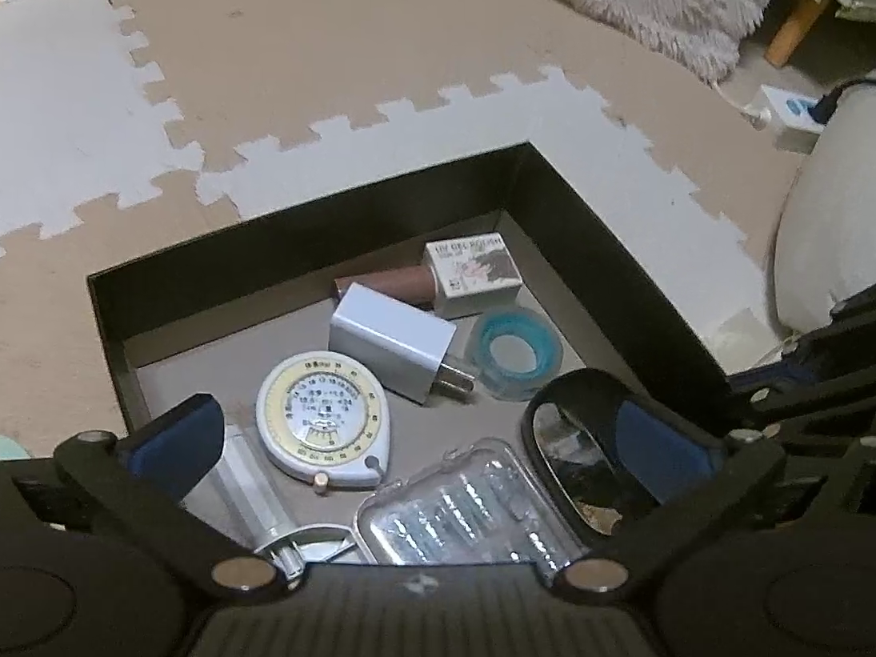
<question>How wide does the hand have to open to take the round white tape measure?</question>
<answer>50 millimetres</answer>
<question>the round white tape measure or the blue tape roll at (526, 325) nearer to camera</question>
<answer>The round white tape measure</answer>
